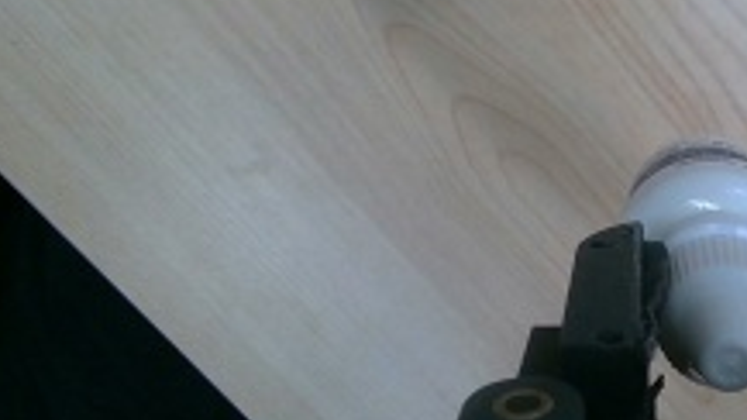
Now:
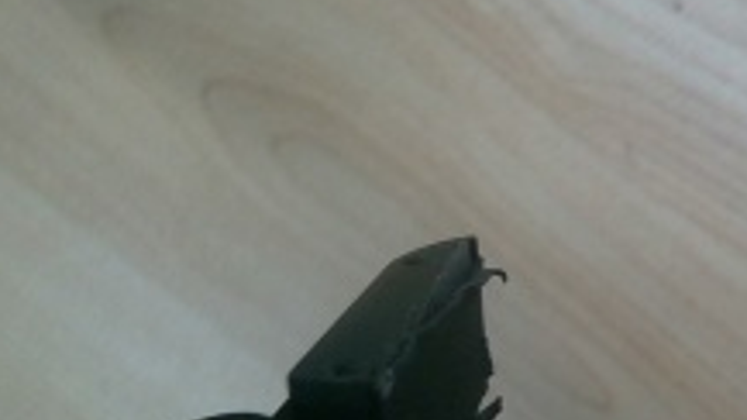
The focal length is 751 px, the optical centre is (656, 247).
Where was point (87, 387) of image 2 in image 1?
[326, 304]
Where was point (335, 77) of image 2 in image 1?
[558, 115]
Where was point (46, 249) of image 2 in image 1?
[311, 196]
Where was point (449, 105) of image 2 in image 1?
[642, 155]
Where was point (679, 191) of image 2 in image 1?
out of view
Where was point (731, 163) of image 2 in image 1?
out of view
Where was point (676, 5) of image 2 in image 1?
out of view
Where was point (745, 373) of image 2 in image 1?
out of view
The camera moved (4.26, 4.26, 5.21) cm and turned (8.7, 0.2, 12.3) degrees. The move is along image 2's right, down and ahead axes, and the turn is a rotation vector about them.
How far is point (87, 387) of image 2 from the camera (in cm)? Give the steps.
Match in image 1: (326, 304)
Lens distortion: small
Without the rotation = (326, 304) rotated by (-8.7, -0.2, -12.3) degrees = (345, 493)
Disparity in x = 345 - 87 = 258 px
Pixels from centre = 345 - 656 = -311 px
Depth = (focal length * move right - pixels from centre * move ahead) / disparity = (751 * 4.26 - (-311) * 5.21) / 258 = (3199.26 - (-1620.31)) / 258 = 4819.57 / 258 = 18.7 cm
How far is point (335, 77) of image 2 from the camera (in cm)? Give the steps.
Match in image 1: (558, 115)
Lens distortion: small
Without the rotation = (558, 115) rotated by (-8.7, -0.2, -12.3) degrees = (543, 253)
Disparity in x = 543 - 335 = 208 px
Pixels from centre = 543 - 656 = -113 px
Depth = (focal length * move right - pixels from centre * move ahead) / disparity = (751 * 4.26 - (-113) * 5.21) / 208 = (3199.26 - (-588.73)) / 208 = 3787.99 / 208 = 18.2 cm
